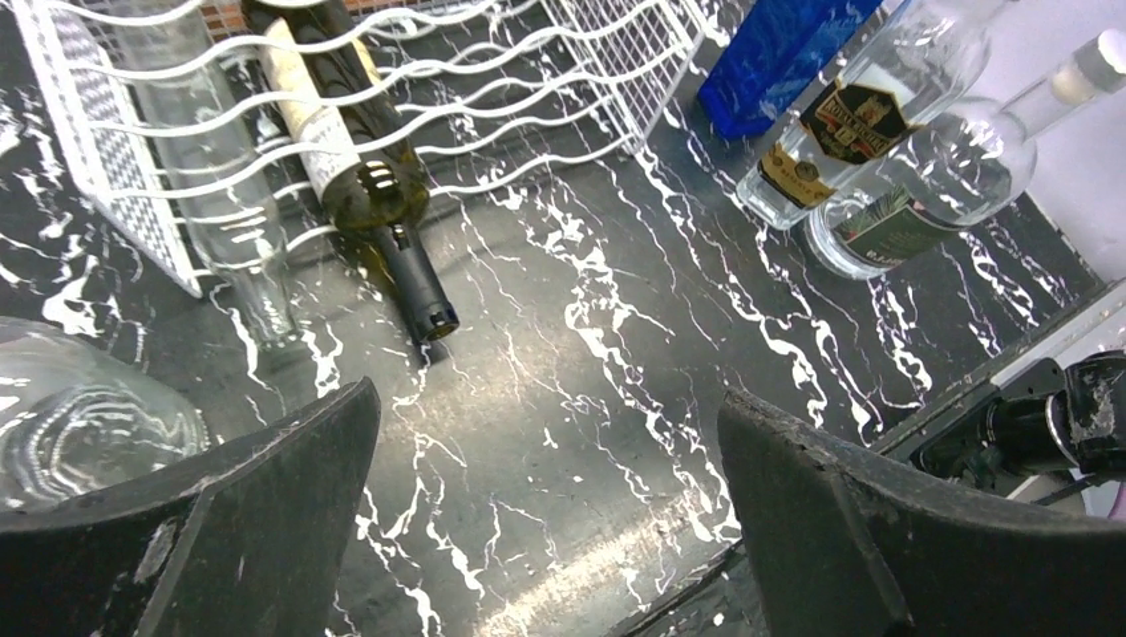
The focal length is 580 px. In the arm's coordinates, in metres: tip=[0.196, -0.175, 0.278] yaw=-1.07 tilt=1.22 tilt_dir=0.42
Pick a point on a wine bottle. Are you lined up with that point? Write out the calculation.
Wine bottle: pixel (955, 173)
Spot straight below the gripper: (458, 474)
Gap right in the picture ≈ 0.324 m
Gap up in the picture ≈ 0.200 m
Picture right, in the arm's axes = (cos(yaw), sin(yaw)) = (cos(-1.07), sin(-1.07)) = (0.480, -0.877)
Picture up, in the arm's axes = (-sin(yaw), cos(yaw)) = (0.877, 0.480)
Move = gap right · picture right + gap up · picture up = 0.324 · (0.480, -0.877) + 0.200 · (0.877, 0.480) = (0.331, -0.188) m
Target = tip + move = (0.196, -0.175) + (0.331, -0.188) = (0.527, -0.363) m
Length of the move = √(0.331² + (-0.188)²) = 0.381 m
Lined up (within 0.02 m)? 0.381 ≥ 0.02, so no
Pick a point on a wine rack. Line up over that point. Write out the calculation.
Wine rack: pixel (84, 85)
Spot straight below the gripper: (458, 474)
Gap right in the picture ≈ -0.220 m
Gap up in the picture ≈ 0.188 m
Picture right, in the arm's axes = (cos(yaw), sin(yaw)) = (cos(-1.07), sin(-1.07)) = (0.480, -0.877)
Picture up, in the arm's axes = (-sin(yaw), cos(yaw)) = (0.877, 0.480)
Move = gap right · picture right + gap up · picture up = -0.220 · (0.480, -0.877) + 0.188 · (0.877, 0.480) = (0.059, 0.283) m
Target = tip + move = (0.196, -0.175) + (0.059, 0.283) = (0.255, 0.108) m
Length of the move = √(0.059² + 0.283²) = 0.289 m
Lined up to begin with (within 0.02 m)? 0.289 ≥ 0.02, so no
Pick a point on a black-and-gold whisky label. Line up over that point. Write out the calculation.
Black-and-gold whisky label: pixel (854, 122)
Spot straight below the gripper: (458, 474)
Gap right in the picture ≈ 0.251 m
Gap up in the picture ≈ 0.233 m
Picture right, in the arm's axes = (cos(yaw), sin(yaw)) = (cos(-1.07), sin(-1.07)) = (0.480, -0.877)
Picture up, in the arm's axes = (-sin(yaw), cos(yaw)) = (0.877, 0.480)
Move = gap right · picture right + gap up · picture up = 0.251 · (0.480, -0.877) + 0.233 · (0.877, 0.480) = (0.325, -0.108) m
Target = tip + move = (0.196, -0.175) + (0.325, -0.108) = (0.521, -0.283) m
Length of the move = √(0.325² + (-0.108)²) = 0.342 m
Lined up to begin with (within 0.02 m)? 0.342 ≥ 0.02, so no
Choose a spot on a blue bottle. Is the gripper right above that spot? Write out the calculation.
Blue bottle: pixel (796, 32)
Spot straight below the gripper: (458, 474)
Gap right in the picture ≈ 0.225 m
Gap up in the picture ≈ 0.319 m
Picture right, in the arm's axes = (cos(yaw), sin(yaw)) = (cos(-1.07), sin(-1.07)) = (0.480, -0.877)
Picture up, in the arm's axes = (-sin(yaw), cos(yaw)) = (0.877, 0.480)
Move = gap right · picture right + gap up · picture up = 0.225 · (0.480, -0.877) + 0.319 · (0.877, 0.480) = (0.388, -0.044) m
Target = tip + move = (0.196, -0.175) + (0.388, -0.044) = (0.584, -0.219) m
Length of the move = √(0.388² + (-0.044)²) = 0.390 m
Lined up (within 0.02 m)? 0.390 ≥ 0.02, so no
